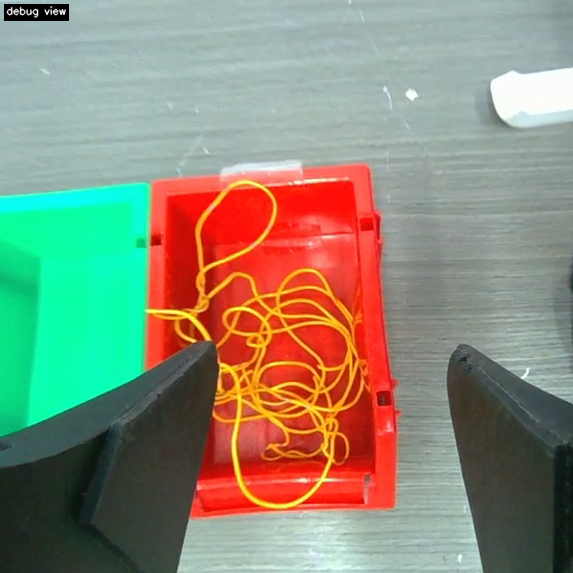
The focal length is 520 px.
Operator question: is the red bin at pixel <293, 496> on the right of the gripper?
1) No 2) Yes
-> 1
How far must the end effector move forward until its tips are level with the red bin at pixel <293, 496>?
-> 0.9 cm.
